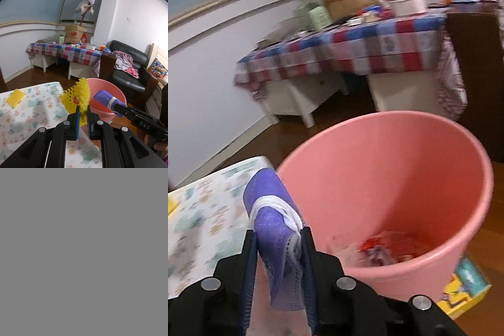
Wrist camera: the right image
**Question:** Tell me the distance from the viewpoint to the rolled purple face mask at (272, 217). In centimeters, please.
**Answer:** 11.4 cm.

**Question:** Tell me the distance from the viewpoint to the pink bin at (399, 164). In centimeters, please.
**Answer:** 34.6 cm.

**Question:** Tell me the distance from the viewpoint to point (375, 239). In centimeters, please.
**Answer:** 41.5 cm.

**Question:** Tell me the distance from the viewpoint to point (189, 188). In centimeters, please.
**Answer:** 37.5 cm.

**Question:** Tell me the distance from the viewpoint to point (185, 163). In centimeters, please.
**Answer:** 134.0 cm.

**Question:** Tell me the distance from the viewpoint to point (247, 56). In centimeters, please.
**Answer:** 143.6 cm.

